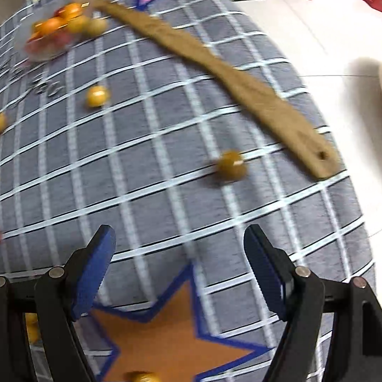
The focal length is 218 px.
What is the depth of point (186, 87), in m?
0.186
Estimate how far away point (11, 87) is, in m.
0.228
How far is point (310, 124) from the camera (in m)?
0.156
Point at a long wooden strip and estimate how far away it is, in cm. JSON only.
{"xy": [219, 72], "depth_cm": 17.8}
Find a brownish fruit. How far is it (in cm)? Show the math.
Location: (231, 165)
Opposite edges: (215, 174), (244, 160)
Span in the image = sqrt((244 - 215)^2 + (174 - 160)^2) = 32 px
Actual span: about 2.3 cm
Distance from the camera = focal length * actual span / span in the image = 218 * 2.3 / 32 = 15.7 cm
